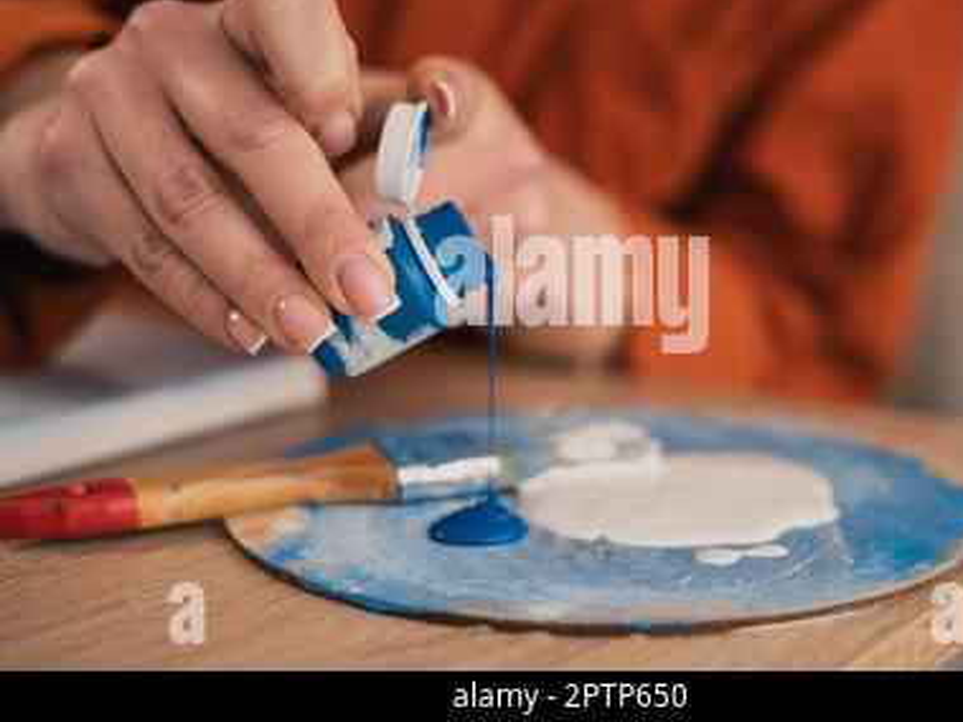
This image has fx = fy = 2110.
Find the distance between the round palette and the camera. Answer in inches. Answer in a sentence.
Answer:
Measured from the camera, the round palette is 25.0 in away.
how long the white tube cap in real life
Answer in inches. Answer in a sentence.
Answer:
Along its longest axis, the white tube cap measures 1.2 in.
Report the point-to-point distance between the round palette at 633,578 and the white tube cap at 402,153. Answer in inches. Answer in a sentence.
Answer:
distance from the round palette at 633,578 to the white tube cap at 402,153 is roughly 5.8 in
From the image, estimate how long the white paint puddle at 679,502 really is. Answer in inches. Answer in a sentence.
Answer:
The span of the white paint puddle at 679,502 along its longest direction is 4.1 in.
